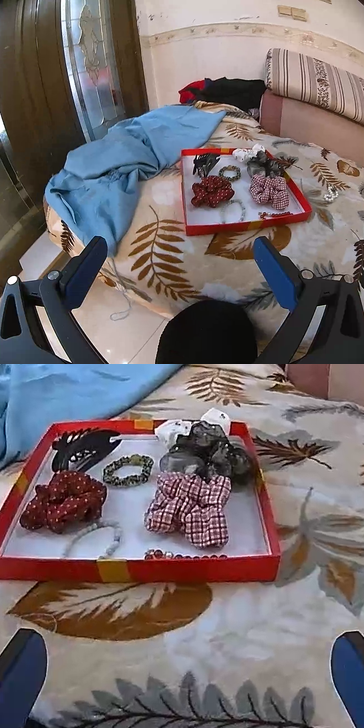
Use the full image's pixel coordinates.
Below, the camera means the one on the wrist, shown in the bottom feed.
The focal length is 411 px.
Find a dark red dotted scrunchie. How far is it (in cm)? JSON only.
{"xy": [63, 500], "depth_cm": 39.3}
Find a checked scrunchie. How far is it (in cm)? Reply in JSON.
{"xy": [193, 507], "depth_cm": 38.1}
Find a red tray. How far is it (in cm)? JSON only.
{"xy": [129, 570], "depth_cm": 33.4}
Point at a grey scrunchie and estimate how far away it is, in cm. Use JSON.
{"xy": [205, 456], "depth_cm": 43.9}
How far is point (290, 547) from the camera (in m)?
0.383
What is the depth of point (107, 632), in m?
0.306
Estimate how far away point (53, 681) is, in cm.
28.4
